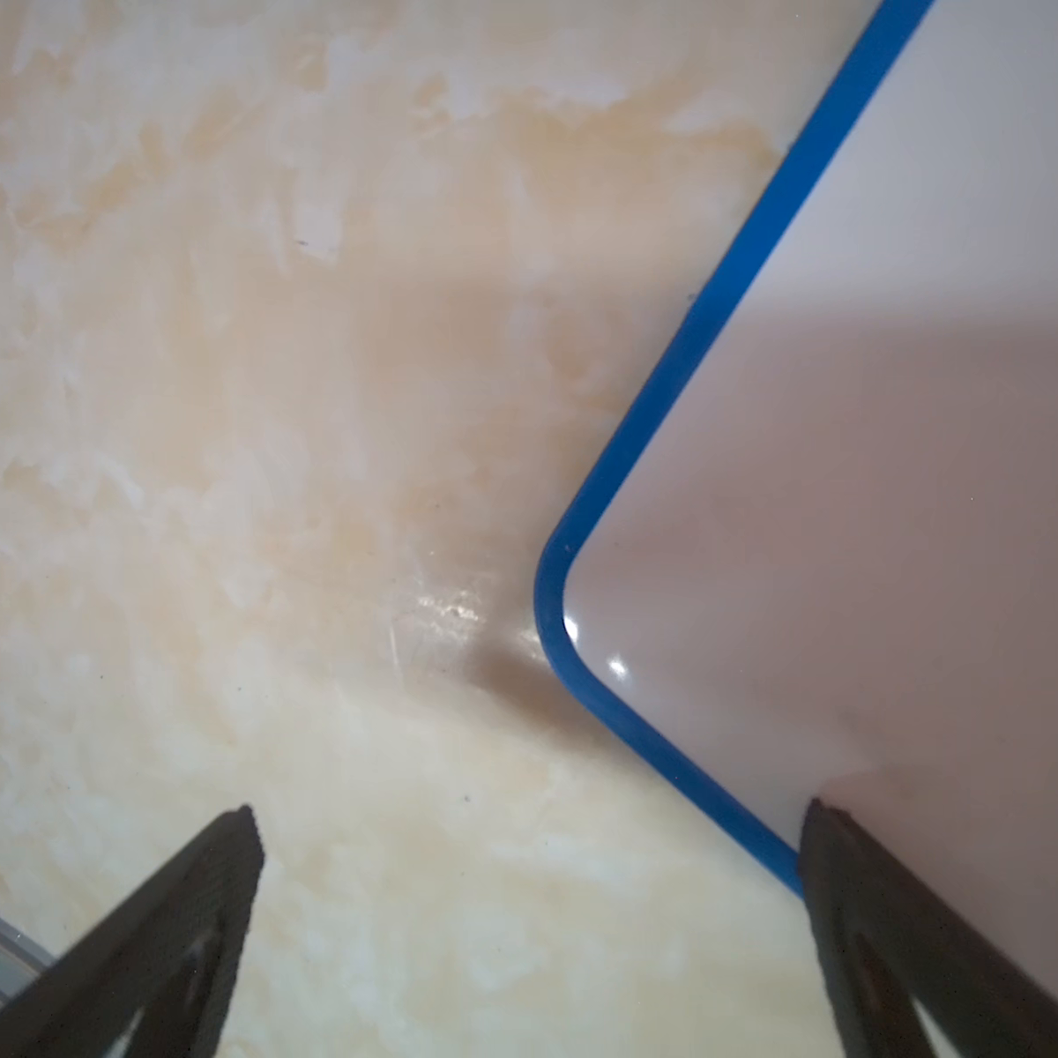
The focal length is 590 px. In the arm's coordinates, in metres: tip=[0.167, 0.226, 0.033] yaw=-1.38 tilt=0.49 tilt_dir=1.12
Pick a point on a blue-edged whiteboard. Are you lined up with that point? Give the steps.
Blue-edged whiteboard: pixel (1046, 458)
Spot straight below the gripper: (573, 766)
Error right in the image ≈ 0.067 m
Error up in the image ≈ 0.060 m
Image right, in the arm's axes = (cos(yaw), sin(yaw)) = (cos(-1.38), sin(-1.38)) = (0.190, -0.982)
Image up, in the arm's axes = (-sin(yaw), cos(yaw)) = (0.982, 0.190)
Move = error right × image right + error up × image up = 0.067 × (0.190, -0.982) + 0.060 × (0.982, 0.190) = (0.072, -0.054) m
New position = tip + move = (0.167, 0.226) + (0.072, -0.054) = (0.239, 0.172) m
Length of the move = √(0.072² + (-0.054)²) = 0.090 m
Lined up (within 0.02 m)? 0.090 ≥ 0.02, so no
